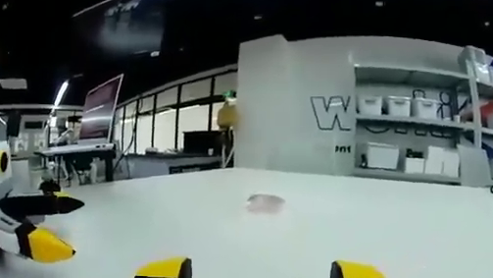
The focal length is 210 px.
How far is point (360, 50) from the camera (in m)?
2.306
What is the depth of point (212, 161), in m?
2.757
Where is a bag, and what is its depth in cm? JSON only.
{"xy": [266, 203], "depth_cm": 41.8}
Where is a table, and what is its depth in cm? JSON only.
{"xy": [341, 227], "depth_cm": 32.2}
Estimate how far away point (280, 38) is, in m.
2.666
